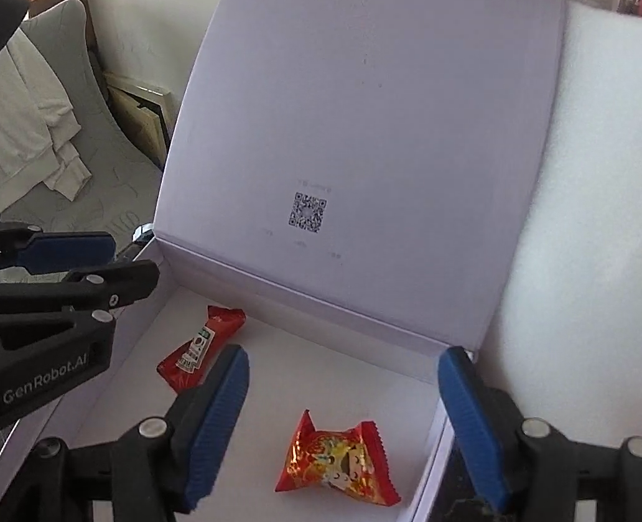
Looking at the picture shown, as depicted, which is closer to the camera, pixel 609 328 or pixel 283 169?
pixel 609 328

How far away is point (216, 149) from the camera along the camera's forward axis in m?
0.233

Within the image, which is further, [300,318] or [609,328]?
[300,318]

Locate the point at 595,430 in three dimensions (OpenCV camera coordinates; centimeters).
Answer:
(12.7, 8.2, 13.3)

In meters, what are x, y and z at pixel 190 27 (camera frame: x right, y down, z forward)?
(-0.240, -0.414, 0.565)

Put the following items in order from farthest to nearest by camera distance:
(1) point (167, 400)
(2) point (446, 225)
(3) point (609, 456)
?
(1) point (167, 400) > (2) point (446, 225) > (3) point (609, 456)

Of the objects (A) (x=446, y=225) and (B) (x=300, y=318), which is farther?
(B) (x=300, y=318)

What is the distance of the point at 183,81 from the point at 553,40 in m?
0.710

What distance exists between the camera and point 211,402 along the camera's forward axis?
0.085 metres

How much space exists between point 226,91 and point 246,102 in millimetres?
18

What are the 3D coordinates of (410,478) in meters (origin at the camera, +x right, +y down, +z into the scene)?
(0.053, 0.133, 0.202)

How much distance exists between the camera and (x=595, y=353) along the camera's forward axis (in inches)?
5.30

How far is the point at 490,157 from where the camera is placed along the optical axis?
0.592 ft

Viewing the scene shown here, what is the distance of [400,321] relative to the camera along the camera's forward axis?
208mm

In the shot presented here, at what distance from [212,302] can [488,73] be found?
24.8 centimetres

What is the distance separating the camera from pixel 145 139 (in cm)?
87.9

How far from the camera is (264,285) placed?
0.780 feet

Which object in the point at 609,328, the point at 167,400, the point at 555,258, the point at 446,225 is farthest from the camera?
the point at 167,400

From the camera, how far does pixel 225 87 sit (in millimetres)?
227

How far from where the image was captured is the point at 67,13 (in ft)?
1.918

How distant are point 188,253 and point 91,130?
2.392 feet

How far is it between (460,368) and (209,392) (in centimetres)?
6.5

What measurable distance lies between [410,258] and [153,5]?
74.1cm
